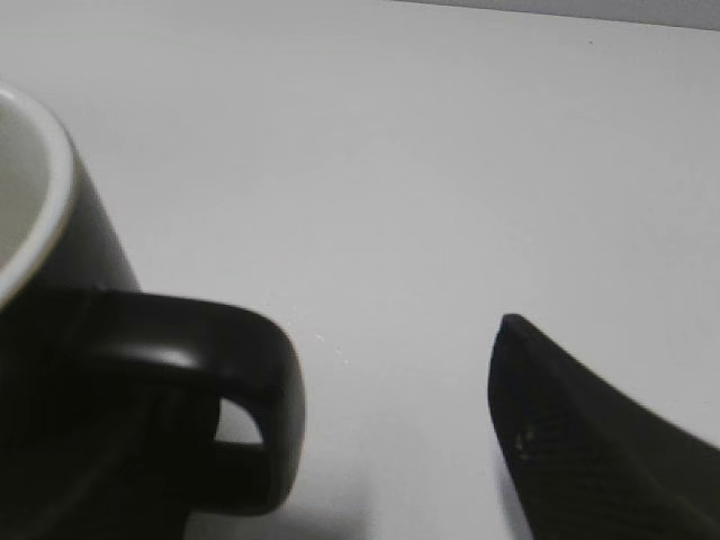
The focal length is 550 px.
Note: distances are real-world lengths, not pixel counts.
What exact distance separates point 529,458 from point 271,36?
24.9cm

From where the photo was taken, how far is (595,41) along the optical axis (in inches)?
12.66

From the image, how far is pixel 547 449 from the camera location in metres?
0.09

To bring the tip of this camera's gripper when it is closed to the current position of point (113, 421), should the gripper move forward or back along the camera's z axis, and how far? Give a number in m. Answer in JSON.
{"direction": "back", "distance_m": 0.040}

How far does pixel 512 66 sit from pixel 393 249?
0.15 metres

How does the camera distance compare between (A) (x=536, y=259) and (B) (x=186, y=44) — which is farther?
(B) (x=186, y=44)

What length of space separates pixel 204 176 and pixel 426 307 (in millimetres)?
97

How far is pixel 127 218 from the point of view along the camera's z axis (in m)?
0.19

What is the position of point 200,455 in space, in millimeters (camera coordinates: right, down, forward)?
(-32, 41, 110)

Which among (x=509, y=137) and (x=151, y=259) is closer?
(x=151, y=259)

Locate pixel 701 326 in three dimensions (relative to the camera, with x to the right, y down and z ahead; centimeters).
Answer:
(11.0, 2.5, 18.1)

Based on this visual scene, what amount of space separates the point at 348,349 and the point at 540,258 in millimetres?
79

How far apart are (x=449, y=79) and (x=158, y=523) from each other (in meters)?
0.24

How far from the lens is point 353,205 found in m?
0.20

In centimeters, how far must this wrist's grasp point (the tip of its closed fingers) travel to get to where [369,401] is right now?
3.3

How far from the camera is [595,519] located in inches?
3.03

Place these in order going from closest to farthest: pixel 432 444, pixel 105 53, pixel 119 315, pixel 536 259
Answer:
pixel 119 315 → pixel 432 444 → pixel 536 259 → pixel 105 53

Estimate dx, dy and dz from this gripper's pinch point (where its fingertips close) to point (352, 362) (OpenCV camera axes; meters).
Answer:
(-0.002, 0.007, 0.037)

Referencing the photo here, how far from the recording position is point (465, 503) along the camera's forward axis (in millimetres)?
134

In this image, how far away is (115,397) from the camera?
0.271 feet

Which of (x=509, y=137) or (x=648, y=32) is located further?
(x=648, y=32)

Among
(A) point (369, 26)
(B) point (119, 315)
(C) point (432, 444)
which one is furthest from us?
(A) point (369, 26)

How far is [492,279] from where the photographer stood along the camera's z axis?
185 mm

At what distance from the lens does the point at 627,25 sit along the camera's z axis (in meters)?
0.34

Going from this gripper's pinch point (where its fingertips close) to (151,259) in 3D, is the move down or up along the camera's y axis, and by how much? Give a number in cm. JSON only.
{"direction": "up", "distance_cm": 2.2}

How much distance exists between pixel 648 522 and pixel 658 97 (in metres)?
0.27

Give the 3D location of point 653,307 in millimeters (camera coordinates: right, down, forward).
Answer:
(96, 19, 184)
